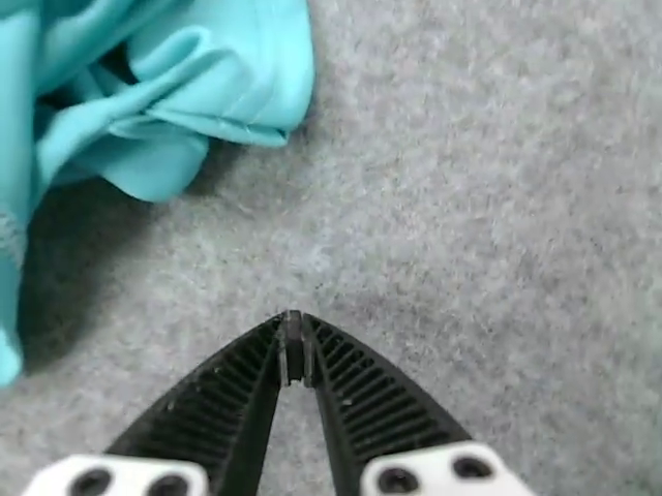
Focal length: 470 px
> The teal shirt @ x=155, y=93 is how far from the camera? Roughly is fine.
4 inches
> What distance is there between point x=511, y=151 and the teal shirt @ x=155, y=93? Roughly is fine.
4 inches
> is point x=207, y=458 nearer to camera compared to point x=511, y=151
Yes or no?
yes
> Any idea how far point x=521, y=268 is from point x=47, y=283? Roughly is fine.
6 inches
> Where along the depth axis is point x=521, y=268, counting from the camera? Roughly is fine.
6 inches
